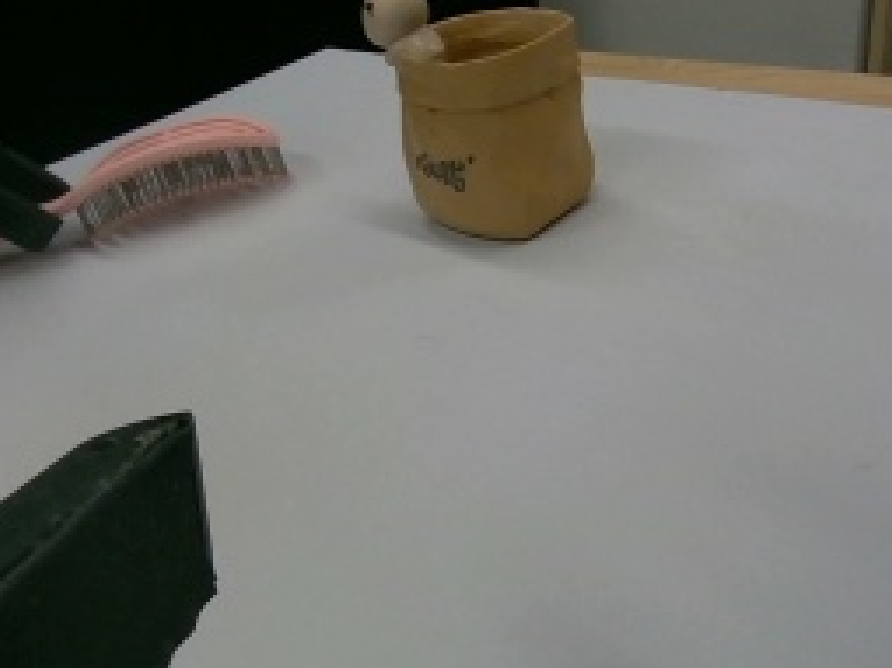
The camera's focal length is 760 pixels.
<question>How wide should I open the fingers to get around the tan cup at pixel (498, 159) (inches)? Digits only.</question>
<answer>3.0</answer>
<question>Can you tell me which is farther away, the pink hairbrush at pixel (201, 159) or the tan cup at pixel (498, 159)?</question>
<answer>pink hairbrush</answer>
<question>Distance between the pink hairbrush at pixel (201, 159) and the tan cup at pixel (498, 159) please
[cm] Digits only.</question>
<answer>20.3</answer>
